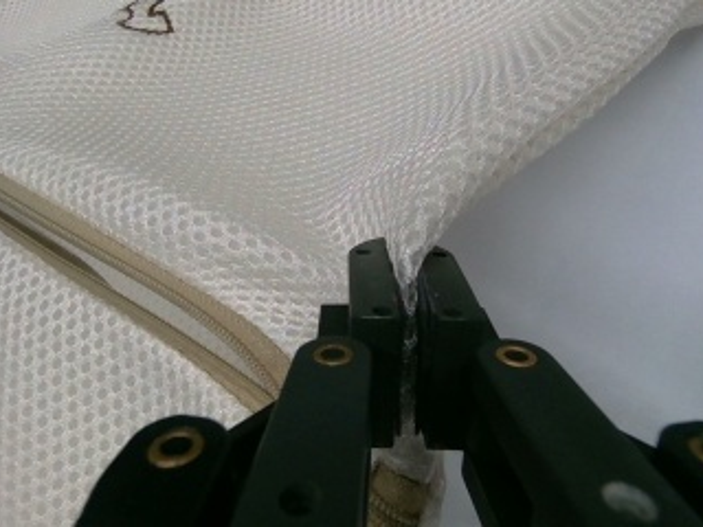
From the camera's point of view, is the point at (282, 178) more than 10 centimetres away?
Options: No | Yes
Yes
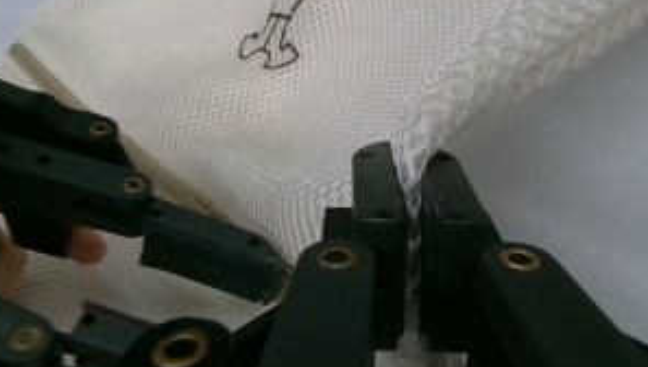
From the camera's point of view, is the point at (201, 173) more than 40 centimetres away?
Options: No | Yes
No
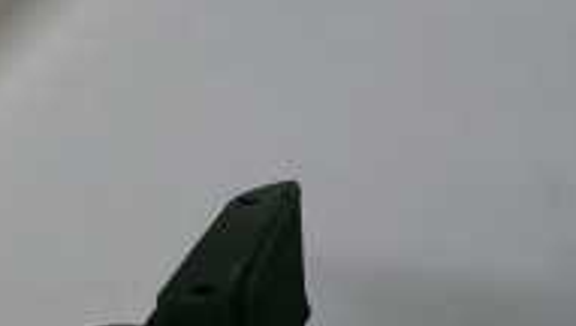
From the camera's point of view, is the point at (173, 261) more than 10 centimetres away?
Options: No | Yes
Yes
